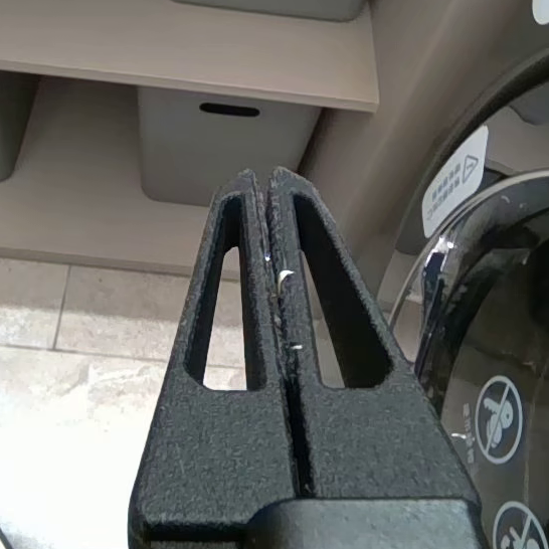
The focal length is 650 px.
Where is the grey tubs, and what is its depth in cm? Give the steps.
Pixel: (207, 141)
Endpoints: (140, 142), (301, 160)
Size in pixels = √((301 − 140)² + (160 − 142)²) = 162 px
Real size ≈ 23.1 cm
Depth = focal length × real size ÷ size in pixels = 650 × 23.1 ÷ 162 = 92.7 cm
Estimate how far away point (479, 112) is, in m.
0.460
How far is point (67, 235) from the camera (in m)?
1.021
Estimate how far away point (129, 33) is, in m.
0.705
